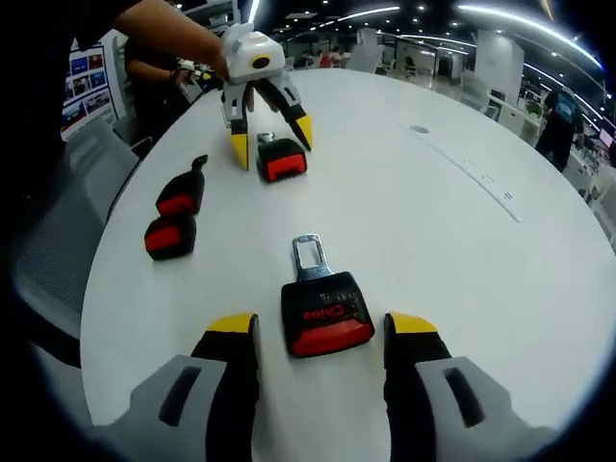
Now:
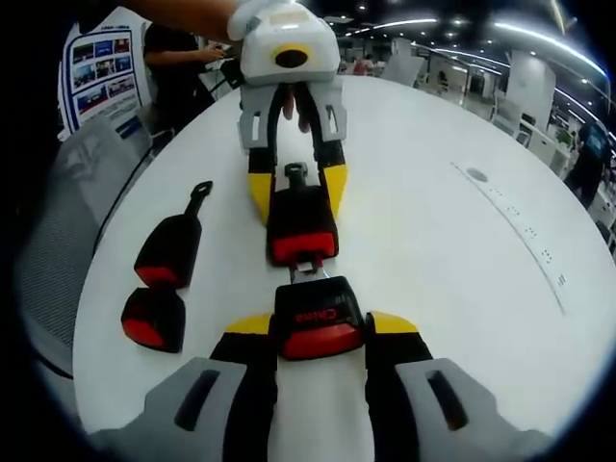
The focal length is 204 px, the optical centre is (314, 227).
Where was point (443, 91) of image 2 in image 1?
[411, 76]
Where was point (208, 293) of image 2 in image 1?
[214, 212]
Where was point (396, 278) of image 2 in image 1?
[343, 184]
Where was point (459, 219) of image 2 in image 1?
[395, 154]
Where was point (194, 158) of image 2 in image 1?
[187, 145]
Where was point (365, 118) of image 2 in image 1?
[325, 102]
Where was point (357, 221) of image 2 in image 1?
[315, 159]
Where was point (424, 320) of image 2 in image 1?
[367, 204]
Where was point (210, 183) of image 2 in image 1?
[206, 156]
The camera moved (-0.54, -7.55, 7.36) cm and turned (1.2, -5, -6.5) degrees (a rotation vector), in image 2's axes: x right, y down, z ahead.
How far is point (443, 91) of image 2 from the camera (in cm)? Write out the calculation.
Same point in image 1: (411, 76)
Lens distortion: too large to triangulate
Estimated depth ≈ 323.0 cm
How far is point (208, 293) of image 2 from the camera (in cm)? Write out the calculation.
Same point in image 1: (214, 212)
Lens distortion: too large to triangulate
Estimated depth ≈ 13.9 cm
